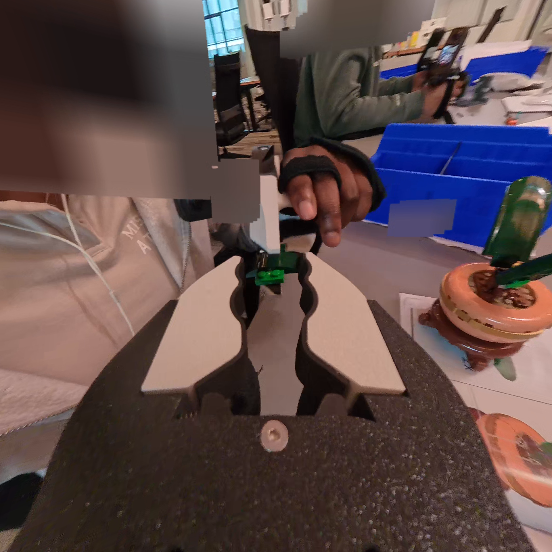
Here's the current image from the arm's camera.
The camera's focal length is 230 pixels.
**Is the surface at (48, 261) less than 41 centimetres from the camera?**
Yep

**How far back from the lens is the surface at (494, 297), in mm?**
203 millimetres, roughly.

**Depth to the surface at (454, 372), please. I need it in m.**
The camera is 0.229 metres from the surface at (454, 372).

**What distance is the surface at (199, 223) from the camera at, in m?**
I'd estimate 0.332 metres.

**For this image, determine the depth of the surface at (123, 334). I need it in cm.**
Maybe 23.6 centimetres.

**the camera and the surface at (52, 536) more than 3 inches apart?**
Nope

